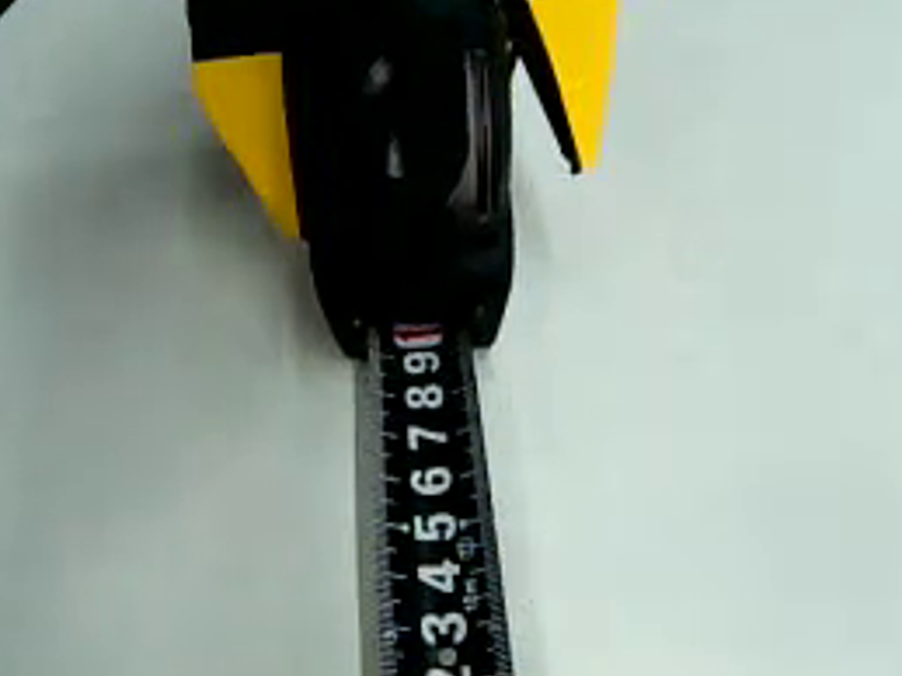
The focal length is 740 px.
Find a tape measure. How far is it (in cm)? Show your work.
Position in the image: (437, 580)
Opposite edges: (374, 572), (495, 557)
Size in pixels = √((495 − 374)² + (572 − 557)²) = 122 px
True size ≈ 2.3 cm
Distance from the camera = focal length × true size ÷ size in pixels = 740 × 2.3 ÷ 122 = 14.0 cm
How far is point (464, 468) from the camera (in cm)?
14.5
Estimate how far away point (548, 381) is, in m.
0.175
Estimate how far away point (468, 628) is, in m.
0.127
